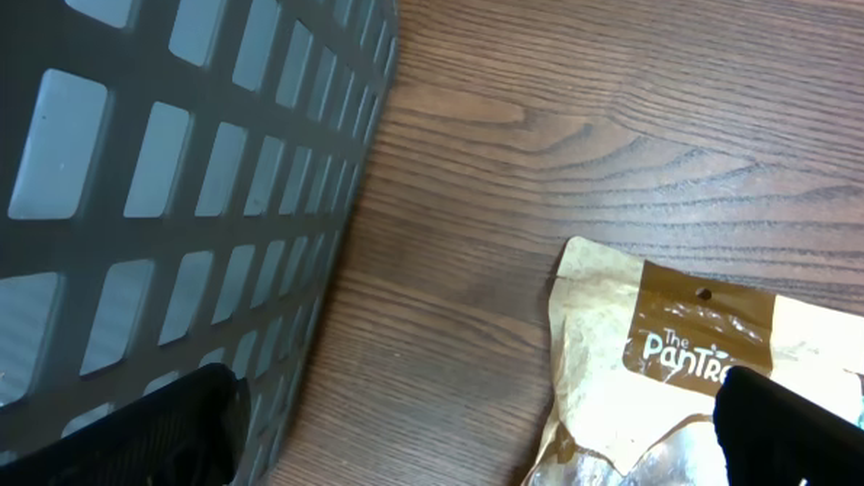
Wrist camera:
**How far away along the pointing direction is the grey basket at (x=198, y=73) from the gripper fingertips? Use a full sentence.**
The axial distance from the jaws to the grey basket is 46 millimetres.

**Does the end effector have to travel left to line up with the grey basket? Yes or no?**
Yes.

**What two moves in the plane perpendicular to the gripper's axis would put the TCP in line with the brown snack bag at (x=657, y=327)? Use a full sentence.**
To center the brown snack bag at (x=657, y=327) on the tool axis, the gripper moves 98 millimetres to the right and 81 millimetres down.

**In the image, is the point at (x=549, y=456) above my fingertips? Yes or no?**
No.

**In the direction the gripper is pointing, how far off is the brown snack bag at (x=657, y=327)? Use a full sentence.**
In the pointing direction, the distance still to close between the jaws and the brown snack bag is 124 millimetres.

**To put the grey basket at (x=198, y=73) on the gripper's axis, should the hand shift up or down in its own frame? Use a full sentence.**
To aim directly at the grey basket at (x=198, y=73), the end effector must shift, in its own frame, up.

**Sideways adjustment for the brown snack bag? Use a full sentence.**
With respect to the gripper tips, the lateral displacement of the brown snack bag is 98 millimetres to the right.

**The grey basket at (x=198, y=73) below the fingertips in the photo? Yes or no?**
No.

